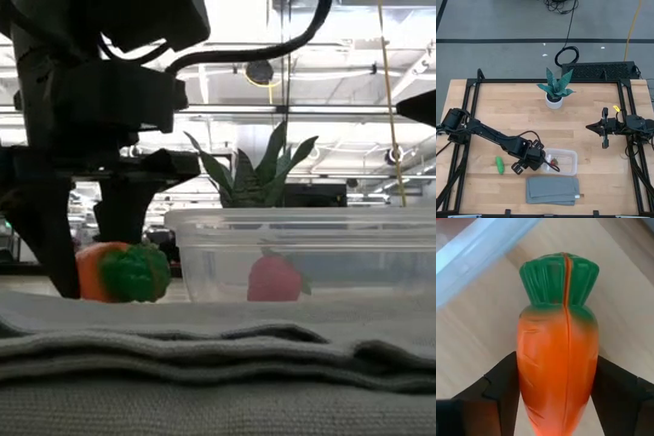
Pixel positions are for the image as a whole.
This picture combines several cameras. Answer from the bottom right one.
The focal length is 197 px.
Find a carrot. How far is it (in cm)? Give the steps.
Position in the image: (557, 345)
Edges: (517, 344), (598, 344)
Size in pixels = 598 − 517 = 81 px
Actual size ≈ 3.6 cm
Depth = focal length × actual size / size in pixels = 197 × 3.6 / 81 = 8.8 cm
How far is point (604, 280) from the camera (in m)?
0.109
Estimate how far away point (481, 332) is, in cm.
12.3
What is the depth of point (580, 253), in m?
0.108
